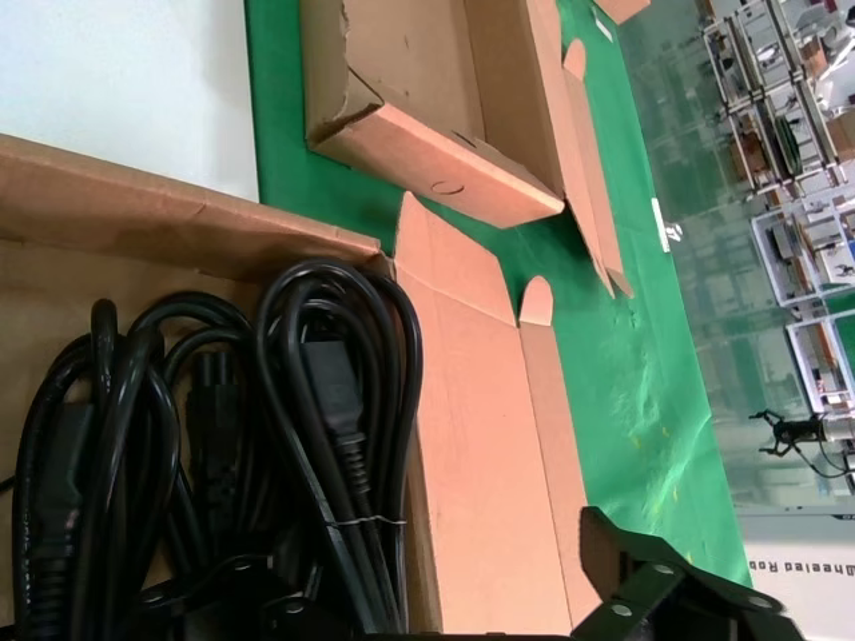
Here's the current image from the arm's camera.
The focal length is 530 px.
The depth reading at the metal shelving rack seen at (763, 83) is 436.1 cm.
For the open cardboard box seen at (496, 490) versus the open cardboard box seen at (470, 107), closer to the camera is the open cardboard box seen at (496, 490).
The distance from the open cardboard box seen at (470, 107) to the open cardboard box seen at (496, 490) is 29.0 cm.
